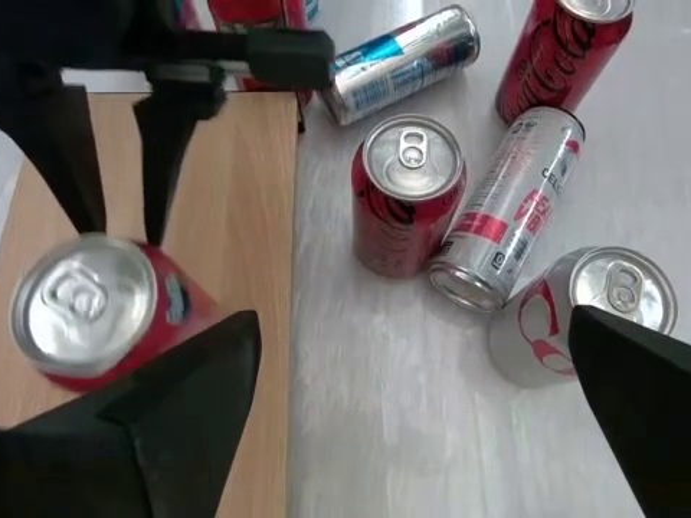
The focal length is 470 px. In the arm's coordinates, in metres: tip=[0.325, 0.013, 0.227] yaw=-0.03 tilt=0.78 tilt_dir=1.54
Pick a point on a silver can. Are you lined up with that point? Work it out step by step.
Silver can: pixel (477, 264)
Going straight down, the gripper lands at: (382, 420)
Gap right in the picture ≈ 0.060 m
Gap up in the picture ≈ 0.092 m
Picture right, in the arm's axes = (cos(yaw), sin(yaw)) = (cos(-0.03), sin(-0.03)) = (1.000, -0.030)
Picture up, in the arm's axes = (-sin(yaw), cos(yaw)) = (0.030, 1.000)
Move = gap right · picture right + gap up · picture up = 0.060 · (1.000, -0.030) + 0.092 · (0.030, 1.000) = (0.063, 0.090) m
New position = tip + move = (0.325, 0.013) + (0.063, 0.090) = (0.388, 0.103) m
Distance to move = √(0.063² + 0.090²) = 0.110 m
Lined up (within 0.02 m)? 0.110 ≥ 0.02, so no
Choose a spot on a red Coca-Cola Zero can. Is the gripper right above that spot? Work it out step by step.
Red Coca-Cola Zero can: pixel (108, 307)
Going straight down, the gripper lands at: (382, 420)
Gap right in the picture ≈ -0.103 m
Gap up in the picture ≈ 0.023 m
Picture right, in the arm's axes = (cos(yaw), sin(yaw)) = (cos(-0.03), sin(-0.03)) = (1.000, -0.030)
Picture up, in the arm's axes = (-sin(yaw), cos(yaw)) = (0.030, 1.000)
Move = gap right · picture right + gap up · picture up = -0.103 · (1.000, -0.030) + 0.023 · (0.030, 1.000) = (-0.102, 0.026) m
New position = tip + move = (0.325, 0.013) + (-0.102, 0.026) = (0.223, 0.039) m
Distance to move = √((-0.102)² + 0.026²) = 0.105 m
Lined up (within 0.02 m)? 0.105 ≥ 0.02, so no
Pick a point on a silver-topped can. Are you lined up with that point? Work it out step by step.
Silver-topped can: pixel (605, 278)
Going straight down, the gripper lands at: (382, 420)
Gap right in the picture ≈ 0.105 m
Gap up in the picture ≈ 0.056 m
Picture right, in the arm's axes = (cos(yaw), sin(yaw)) = (cos(-0.03), sin(-0.03)) = (1.000, -0.030)
Picture up, in the arm's axes = (-sin(yaw), cos(yaw)) = (0.030, 1.000)
Move = gap right · picture right + gap up · picture up = 0.105 · (1.000, -0.030) + 0.056 · (0.030, 1.000) = (0.107, 0.053) m
New position = tip + move = (0.325, 0.013) + (0.107, 0.053) = (0.432, 0.066) m
Distance to move = √(0.107² + 0.053²) = 0.119 m
Lined up (within 0.02 m)? 0.119 ≥ 0.02, so no
